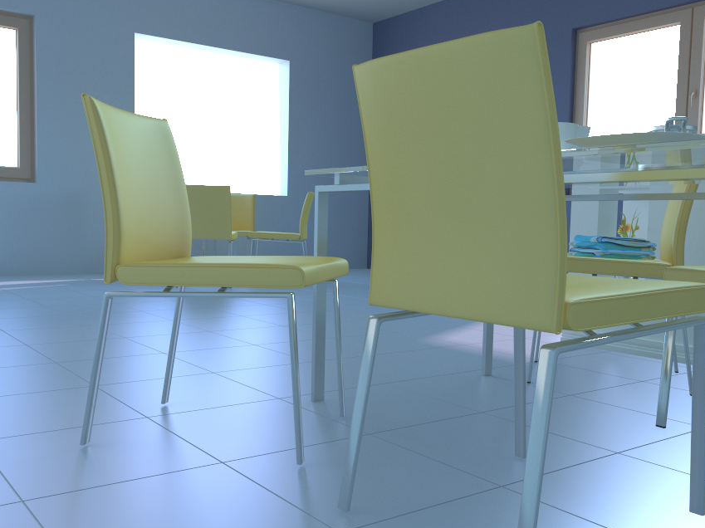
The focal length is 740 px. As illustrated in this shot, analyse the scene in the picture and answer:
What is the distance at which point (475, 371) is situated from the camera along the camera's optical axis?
7.66 ft

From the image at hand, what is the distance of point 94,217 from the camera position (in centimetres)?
602

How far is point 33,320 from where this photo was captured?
3296 mm

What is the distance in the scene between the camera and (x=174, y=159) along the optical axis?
175 centimetres

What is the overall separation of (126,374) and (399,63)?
1.51 m

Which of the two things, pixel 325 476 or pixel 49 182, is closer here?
pixel 325 476

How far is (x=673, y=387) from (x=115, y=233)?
5.39 ft

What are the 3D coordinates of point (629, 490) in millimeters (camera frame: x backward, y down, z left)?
(-1288, 403, -494)

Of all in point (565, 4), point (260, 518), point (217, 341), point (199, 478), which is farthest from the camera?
point (565, 4)

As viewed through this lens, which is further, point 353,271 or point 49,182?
point 353,271

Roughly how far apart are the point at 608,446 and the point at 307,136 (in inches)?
233

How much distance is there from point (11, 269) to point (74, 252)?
0.48 metres

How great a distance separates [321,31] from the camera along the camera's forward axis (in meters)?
7.20

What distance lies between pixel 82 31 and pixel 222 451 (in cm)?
527

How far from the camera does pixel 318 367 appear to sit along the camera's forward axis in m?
1.89

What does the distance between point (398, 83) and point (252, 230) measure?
552 cm

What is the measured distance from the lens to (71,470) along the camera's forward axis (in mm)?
1344

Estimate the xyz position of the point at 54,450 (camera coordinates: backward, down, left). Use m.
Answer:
(-1.46, 0.37, 0.59)

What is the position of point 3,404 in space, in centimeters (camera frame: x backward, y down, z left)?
(-180, 34, 85)

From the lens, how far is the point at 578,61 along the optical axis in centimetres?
558

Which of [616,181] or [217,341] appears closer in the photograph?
[616,181]

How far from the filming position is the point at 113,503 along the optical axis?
1.19m

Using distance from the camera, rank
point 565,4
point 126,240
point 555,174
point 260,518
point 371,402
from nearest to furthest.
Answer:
point 555,174 → point 260,518 → point 126,240 → point 371,402 → point 565,4
